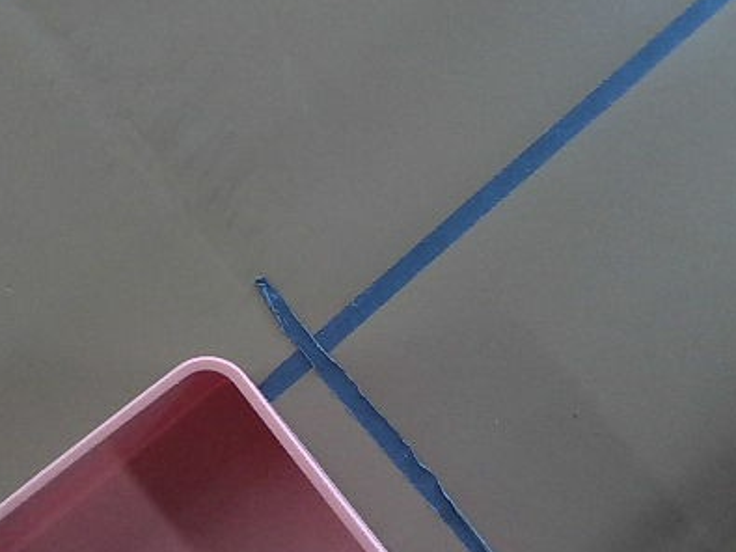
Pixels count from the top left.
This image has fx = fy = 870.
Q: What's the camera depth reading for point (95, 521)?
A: That's 354 millimetres.
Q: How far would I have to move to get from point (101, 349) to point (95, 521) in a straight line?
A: About 69 millimetres, straight-line.
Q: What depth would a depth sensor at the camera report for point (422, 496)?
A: Maybe 366 millimetres.
